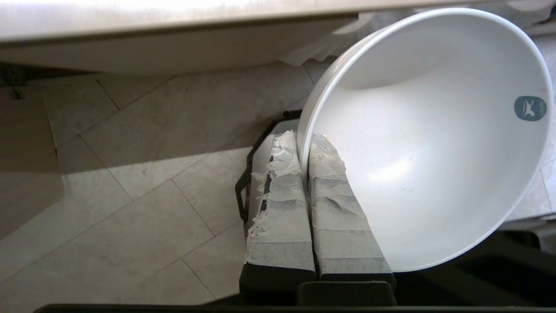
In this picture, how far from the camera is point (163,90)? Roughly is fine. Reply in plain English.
From the viewpoint of this photo, point (163,90) is 108 cm away.

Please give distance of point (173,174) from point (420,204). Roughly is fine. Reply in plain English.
Between point (173,174) and point (420,204), the distance is 111 cm.

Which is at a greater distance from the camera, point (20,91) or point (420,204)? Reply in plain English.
Comparing how far point (20,91) and point (420,204) are from the camera, the farther is point (20,91).

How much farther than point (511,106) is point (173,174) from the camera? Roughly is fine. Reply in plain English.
The offset in depth of point (173,174) relative to point (511,106) is 99 cm.

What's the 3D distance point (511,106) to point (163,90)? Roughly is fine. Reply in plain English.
As the crow flies, point (511,106) to point (163,90) is 111 cm.

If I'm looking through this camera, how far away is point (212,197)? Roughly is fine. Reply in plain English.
From the viewpoint of this photo, point (212,197) is 121 cm away.

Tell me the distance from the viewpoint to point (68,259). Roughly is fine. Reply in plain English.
Relative to the camera, point (68,259) sits at a depth of 117 cm.

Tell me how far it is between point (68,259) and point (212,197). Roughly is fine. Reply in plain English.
Point (212,197) lies at a distance from point (68,259) of about 66 cm.

